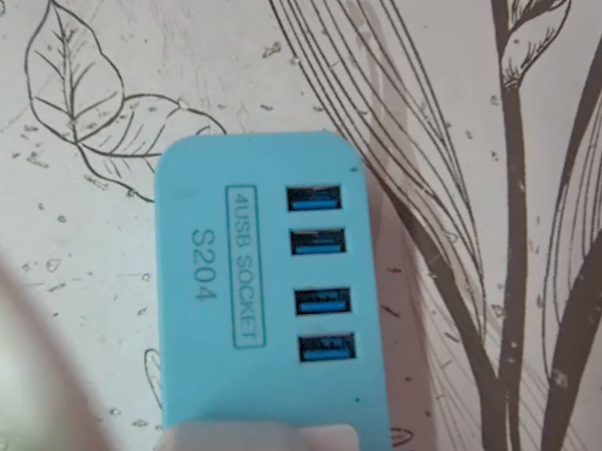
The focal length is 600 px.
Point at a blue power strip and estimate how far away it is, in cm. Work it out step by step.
Pixel: (266, 268)
Edges: (163, 390), (383, 370)
Span in pixels = √((383 - 163)² + (390 - 370)²) = 221 px
Physical span ≈ 4.8 cm
Distance = focal length · physical span / span in pixels = 600 · 4.8 / 221 = 13.0 cm
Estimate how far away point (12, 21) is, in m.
0.17
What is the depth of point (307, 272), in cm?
13.4
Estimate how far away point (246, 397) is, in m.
0.13
